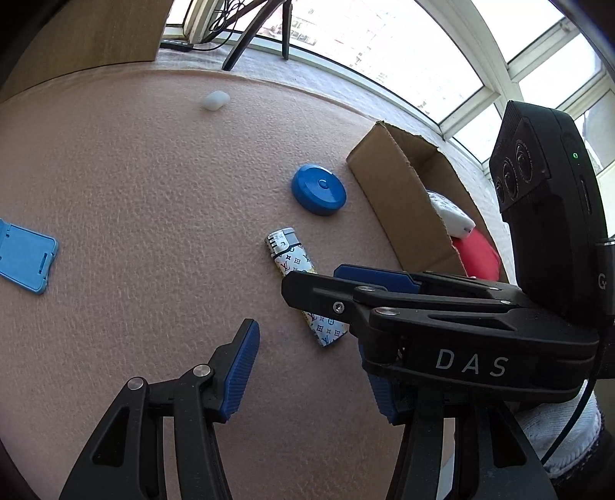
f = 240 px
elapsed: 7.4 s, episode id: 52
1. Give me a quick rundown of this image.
A black gripper marked DAS is over a pinkish-beige tabletop with a patterned lighter, a round blue item, a light blue plastic holder, a small whitish piece and an open cardboard box, with big windows behind.
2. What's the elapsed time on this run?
7.4 s
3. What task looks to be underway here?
Looks like a gripper is reaching for the patterned lighter on the table, maybe to put it in the cardboard box.
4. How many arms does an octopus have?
An octopus has eight arms.
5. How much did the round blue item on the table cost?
Can't tell its price from a photo.
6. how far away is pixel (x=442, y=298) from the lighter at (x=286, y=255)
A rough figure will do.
I get 10 cm.
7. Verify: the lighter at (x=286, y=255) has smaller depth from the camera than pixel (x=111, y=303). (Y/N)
N.
